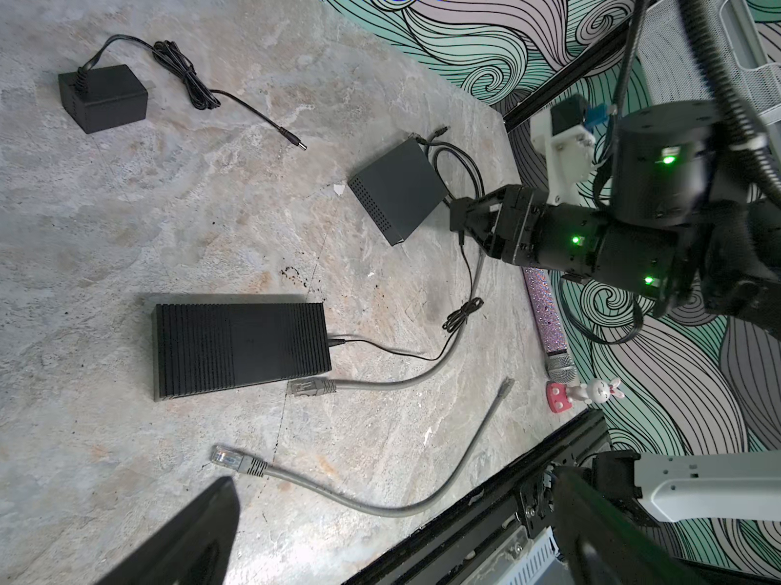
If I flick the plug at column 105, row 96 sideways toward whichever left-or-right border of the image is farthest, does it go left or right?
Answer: right
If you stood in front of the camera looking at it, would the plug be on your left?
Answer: no
